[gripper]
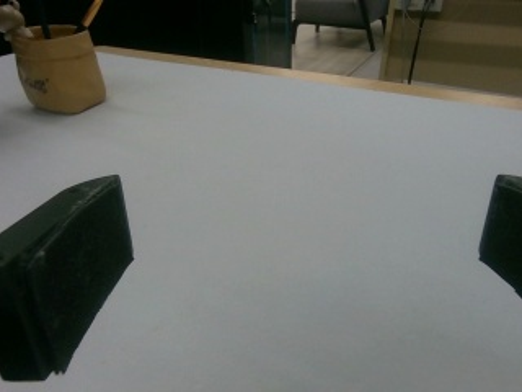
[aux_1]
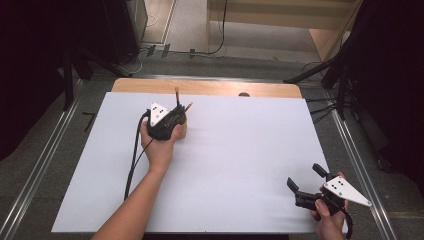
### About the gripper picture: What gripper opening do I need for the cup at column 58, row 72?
8.2cm

